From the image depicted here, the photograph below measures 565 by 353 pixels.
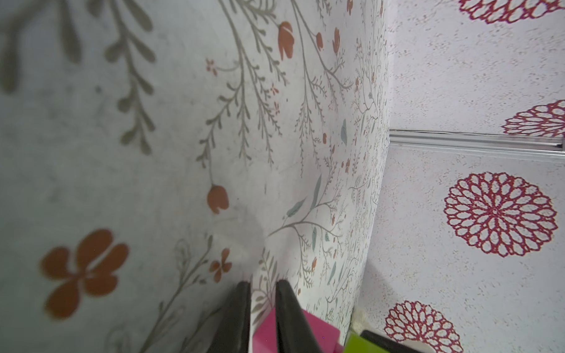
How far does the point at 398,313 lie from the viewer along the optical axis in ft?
2.104

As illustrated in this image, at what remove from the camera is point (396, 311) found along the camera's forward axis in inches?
25.40

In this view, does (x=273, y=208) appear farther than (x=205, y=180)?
Yes

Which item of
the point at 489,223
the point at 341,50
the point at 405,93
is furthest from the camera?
the point at 489,223

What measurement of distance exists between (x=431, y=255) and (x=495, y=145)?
329 millimetres

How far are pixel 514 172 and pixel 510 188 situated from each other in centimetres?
4.1

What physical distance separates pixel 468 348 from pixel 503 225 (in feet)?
1.006

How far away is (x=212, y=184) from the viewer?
0.068 meters

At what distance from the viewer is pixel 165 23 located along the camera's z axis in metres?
0.050

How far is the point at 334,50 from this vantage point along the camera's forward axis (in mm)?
149

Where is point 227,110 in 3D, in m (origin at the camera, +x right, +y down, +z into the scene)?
(-0.019, -0.021, 0.071)

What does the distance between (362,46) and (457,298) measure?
0.687 meters

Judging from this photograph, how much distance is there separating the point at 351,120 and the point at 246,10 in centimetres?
16.8

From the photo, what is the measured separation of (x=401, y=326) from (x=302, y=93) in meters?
0.759

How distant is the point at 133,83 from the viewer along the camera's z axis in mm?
45

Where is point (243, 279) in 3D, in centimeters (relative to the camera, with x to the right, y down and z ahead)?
(-1.8, 4.3, 9.4)

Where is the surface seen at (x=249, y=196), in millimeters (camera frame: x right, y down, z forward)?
(-15, 8, 88)

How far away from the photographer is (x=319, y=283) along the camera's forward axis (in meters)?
0.214

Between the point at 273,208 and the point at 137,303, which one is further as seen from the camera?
the point at 273,208

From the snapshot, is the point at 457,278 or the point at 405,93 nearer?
the point at 405,93

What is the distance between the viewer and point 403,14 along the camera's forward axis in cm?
35.0

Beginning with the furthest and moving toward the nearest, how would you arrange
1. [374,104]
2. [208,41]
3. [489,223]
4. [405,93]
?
[489,223] → [405,93] → [374,104] → [208,41]

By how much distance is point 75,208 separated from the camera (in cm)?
3.9
